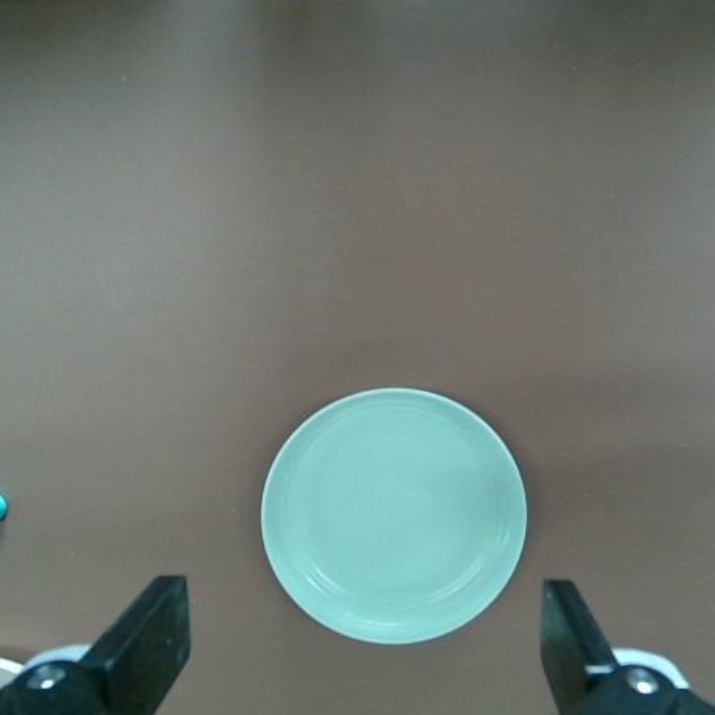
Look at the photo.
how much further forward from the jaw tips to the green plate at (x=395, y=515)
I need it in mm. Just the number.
300
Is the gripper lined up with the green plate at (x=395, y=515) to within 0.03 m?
No.
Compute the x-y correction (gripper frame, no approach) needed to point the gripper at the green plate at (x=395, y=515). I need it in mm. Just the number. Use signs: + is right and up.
1, -86
